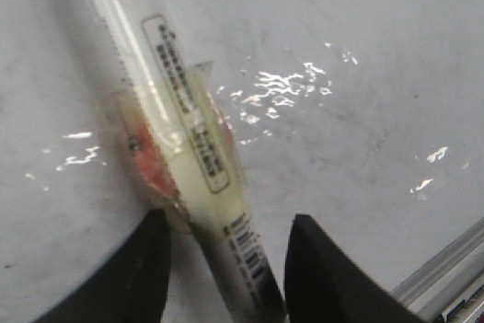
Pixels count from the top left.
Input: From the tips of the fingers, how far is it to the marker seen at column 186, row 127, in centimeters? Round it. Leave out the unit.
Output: 3
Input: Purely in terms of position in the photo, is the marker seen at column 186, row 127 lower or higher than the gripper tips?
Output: higher
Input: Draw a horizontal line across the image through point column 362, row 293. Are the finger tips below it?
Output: no
